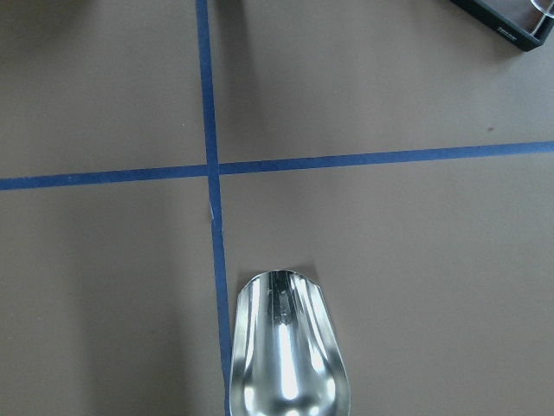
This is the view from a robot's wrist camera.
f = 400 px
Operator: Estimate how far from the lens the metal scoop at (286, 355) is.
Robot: Approximately 33.8 cm
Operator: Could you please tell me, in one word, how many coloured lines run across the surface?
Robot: Two
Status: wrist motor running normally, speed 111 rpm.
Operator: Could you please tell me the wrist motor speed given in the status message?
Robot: The wrist motor speed is 111 rpm.
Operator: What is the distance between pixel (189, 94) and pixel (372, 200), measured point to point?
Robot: Approximately 19.0 cm
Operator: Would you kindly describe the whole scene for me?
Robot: The photo shows a mostly empty grey surface marked with two blue lines that cross each other. A shiny, curved metal object reaches in from the bottom edge. Part of a black object is visible in the top right corner.
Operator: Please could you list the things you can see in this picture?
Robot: I can see a shiny curved metal object, blue lines on a grey surface, and part of a black object in the corner.
